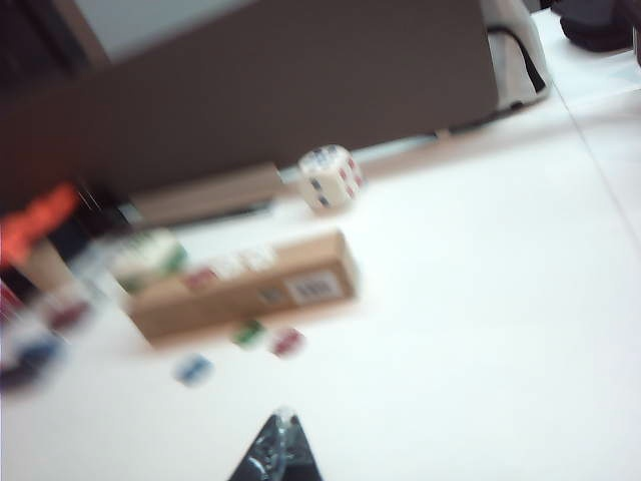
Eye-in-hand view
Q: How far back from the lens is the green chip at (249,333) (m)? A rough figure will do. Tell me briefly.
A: Seen from the camera, the green chip at (249,333) lies at a depth of 0.56 m.
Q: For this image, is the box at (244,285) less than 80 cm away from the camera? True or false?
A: True
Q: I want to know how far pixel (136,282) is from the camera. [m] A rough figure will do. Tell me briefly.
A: Measured from the camera, pixel (136,282) is 0.73 m away.
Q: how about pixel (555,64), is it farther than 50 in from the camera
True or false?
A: False
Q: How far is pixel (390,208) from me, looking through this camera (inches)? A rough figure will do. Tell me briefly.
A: Looking through the camera, pixel (390,208) is about 27 in away.
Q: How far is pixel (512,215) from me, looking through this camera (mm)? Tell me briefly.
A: From where the picture was taken, pixel (512,215) is about 570 mm away.
